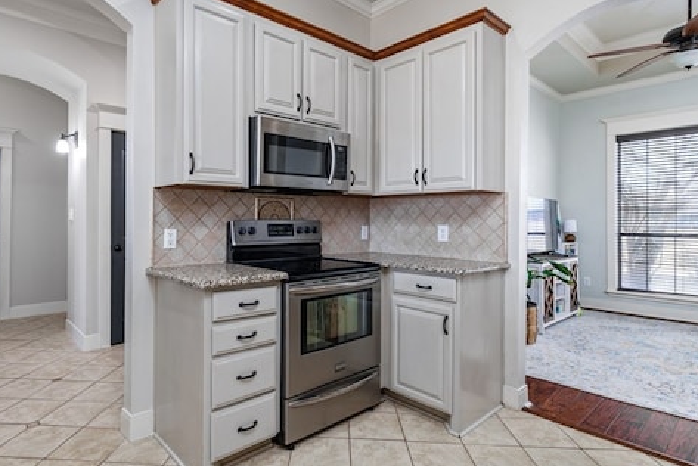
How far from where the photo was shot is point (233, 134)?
218 centimetres

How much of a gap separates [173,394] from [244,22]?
2012 millimetres

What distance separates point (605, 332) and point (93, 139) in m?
5.48

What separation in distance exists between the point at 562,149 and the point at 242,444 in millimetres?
5833

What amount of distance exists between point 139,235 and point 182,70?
2.96ft

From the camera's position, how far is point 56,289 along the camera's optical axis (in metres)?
4.86

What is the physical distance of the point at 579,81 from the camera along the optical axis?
5.43m

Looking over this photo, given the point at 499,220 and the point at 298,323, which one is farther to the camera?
the point at 499,220

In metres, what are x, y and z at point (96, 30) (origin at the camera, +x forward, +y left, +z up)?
(3.26, 2.17, 1.74)

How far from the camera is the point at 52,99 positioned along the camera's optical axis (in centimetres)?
476

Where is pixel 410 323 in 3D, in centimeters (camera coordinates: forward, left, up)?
(254, -36, -55)

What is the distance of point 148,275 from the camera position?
214 centimetres

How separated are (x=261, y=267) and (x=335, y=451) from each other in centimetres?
103

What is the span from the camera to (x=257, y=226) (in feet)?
8.61

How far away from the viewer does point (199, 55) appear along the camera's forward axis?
2.03 meters

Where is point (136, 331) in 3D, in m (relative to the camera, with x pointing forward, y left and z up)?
(2.14, 1.16, -0.53)

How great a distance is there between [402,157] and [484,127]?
0.57m

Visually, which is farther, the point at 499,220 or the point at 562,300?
the point at 562,300

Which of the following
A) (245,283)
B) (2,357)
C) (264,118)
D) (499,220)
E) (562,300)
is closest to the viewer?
(245,283)

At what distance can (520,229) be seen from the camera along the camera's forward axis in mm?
2685

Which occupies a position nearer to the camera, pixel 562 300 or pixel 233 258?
pixel 233 258

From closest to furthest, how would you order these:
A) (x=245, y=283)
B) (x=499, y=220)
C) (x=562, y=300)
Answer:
(x=245, y=283), (x=499, y=220), (x=562, y=300)

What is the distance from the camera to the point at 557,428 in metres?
2.47
